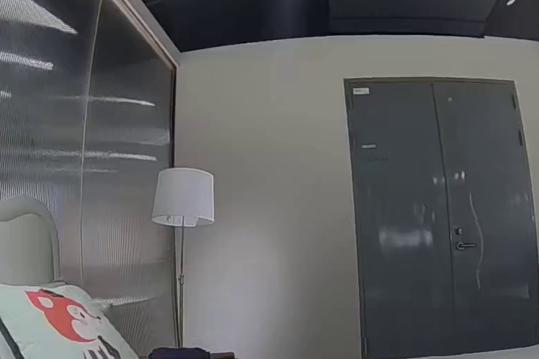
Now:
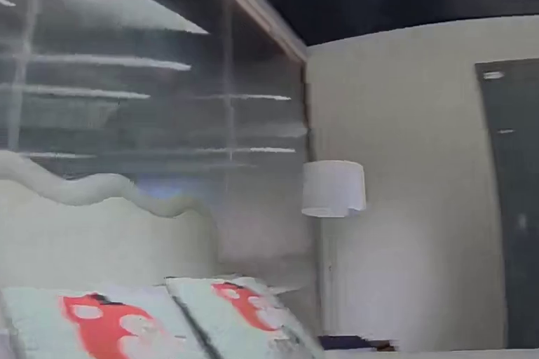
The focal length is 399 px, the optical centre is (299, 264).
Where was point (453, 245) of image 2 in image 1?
[310, 258]
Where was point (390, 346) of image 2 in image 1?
[233, 358]
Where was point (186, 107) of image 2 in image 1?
[35, 106]
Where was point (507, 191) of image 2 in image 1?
[367, 205]
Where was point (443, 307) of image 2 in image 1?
[299, 319]
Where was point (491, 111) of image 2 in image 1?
[356, 126]
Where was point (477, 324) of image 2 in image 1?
[328, 337]
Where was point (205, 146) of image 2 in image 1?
[52, 148]
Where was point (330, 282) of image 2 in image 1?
[186, 293]
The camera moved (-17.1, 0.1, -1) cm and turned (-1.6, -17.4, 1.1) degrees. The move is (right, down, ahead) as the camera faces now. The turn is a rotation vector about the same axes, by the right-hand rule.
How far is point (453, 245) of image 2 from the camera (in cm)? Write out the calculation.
In image 1: (310, 258)
Lens distortion: too large to triangulate
Depth by eye: about 275.4 cm
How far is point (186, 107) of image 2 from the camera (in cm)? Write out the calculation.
In image 1: (35, 106)
Lens distortion: too large to triangulate
Depth by eye: about 164.2 cm
